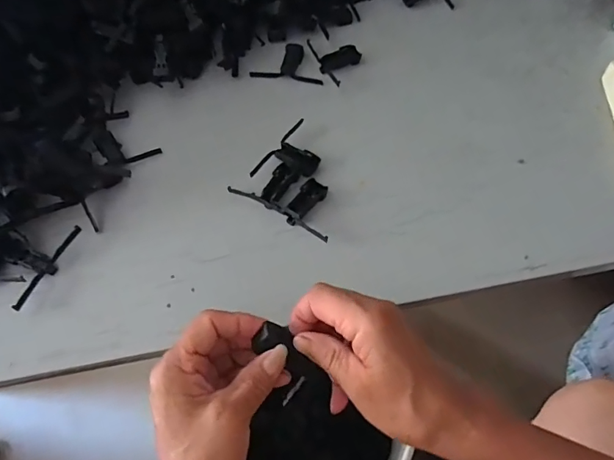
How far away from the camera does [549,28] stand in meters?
0.548

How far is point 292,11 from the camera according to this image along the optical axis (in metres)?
0.546

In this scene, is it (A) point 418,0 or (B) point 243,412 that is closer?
(B) point 243,412

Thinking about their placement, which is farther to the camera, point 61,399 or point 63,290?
point 61,399

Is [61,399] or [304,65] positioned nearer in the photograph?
[304,65]

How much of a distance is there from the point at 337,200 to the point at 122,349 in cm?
22.3

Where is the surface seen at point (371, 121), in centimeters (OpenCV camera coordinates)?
(6.7, -11.4, 47.2)

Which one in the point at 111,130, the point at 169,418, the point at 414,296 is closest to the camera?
the point at 169,418

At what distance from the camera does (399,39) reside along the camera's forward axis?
1.778ft

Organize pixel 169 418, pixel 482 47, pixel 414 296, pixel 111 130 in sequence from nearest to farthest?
1. pixel 169 418
2. pixel 414 296
3. pixel 111 130
4. pixel 482 47

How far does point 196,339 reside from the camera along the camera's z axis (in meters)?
0.275

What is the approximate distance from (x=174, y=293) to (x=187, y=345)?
0.124 metres

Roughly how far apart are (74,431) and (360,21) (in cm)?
90.0

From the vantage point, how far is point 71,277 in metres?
0.402

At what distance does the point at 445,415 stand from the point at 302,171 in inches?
10.21

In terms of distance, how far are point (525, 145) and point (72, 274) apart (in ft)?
1.459

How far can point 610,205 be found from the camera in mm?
417

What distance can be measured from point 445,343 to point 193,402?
0.663 metres

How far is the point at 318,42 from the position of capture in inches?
20.78

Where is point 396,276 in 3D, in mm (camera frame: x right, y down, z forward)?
(76, 40, 383)

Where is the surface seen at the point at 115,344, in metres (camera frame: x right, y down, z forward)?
(-0.157, 0.094, 0.370)

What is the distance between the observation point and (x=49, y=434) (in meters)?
0.878

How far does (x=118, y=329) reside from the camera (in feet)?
1.238
